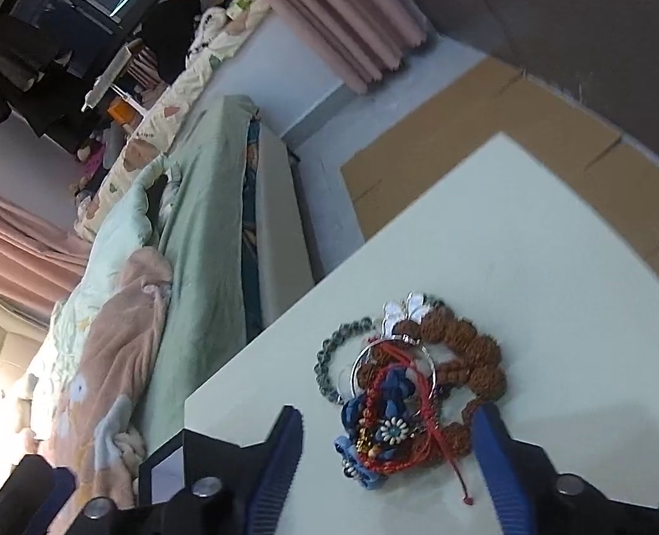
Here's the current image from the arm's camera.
**Question:** how far away is the box at 163,469 from point 108,62
Give it in millimetres. Format: JSON
**Answer:** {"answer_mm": 2739}

**Question:** What's the depth to point 108,62, in millimetres? Format: JSON
**Answer:** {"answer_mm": 2083}

**Question:** Judge whether the box at 163,469 lies more than 800 millimetres away from the camera. Format: JSON
**Answer:** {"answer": false}

**Question:** Report the depth value at point 427,219. Give it in millimetres. Format: JSON
**Answer:** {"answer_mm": 296}

**Question:** Of point 193,292 and point 315,23, which is a longer way from the camera? Format: JSON
**Answer:** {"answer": "point 315,23"}

**Question:** How far back from the lens is point 457,54, in millimetres? Format: JSON
**Answer:** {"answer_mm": 1301}

**Question:** What is the true 3D distance from point 280,439 to point 315,23, in millimetres? Format: JSON
**Answer:** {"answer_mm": 1556}

**Question:** how far is point 193,292 from point 604,44 in real life
Give it in millimetres. Format: JSON
**Answer:** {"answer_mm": 854}

